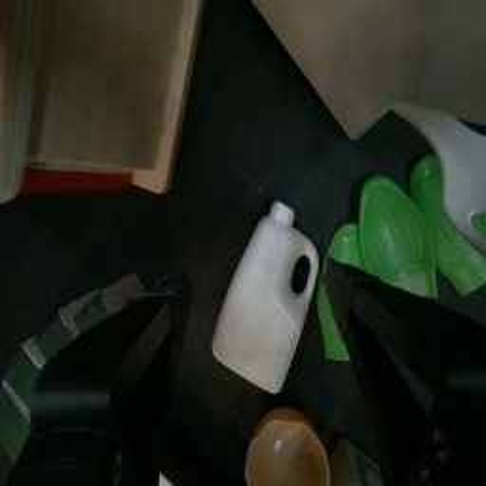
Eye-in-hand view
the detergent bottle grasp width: 40 mm.
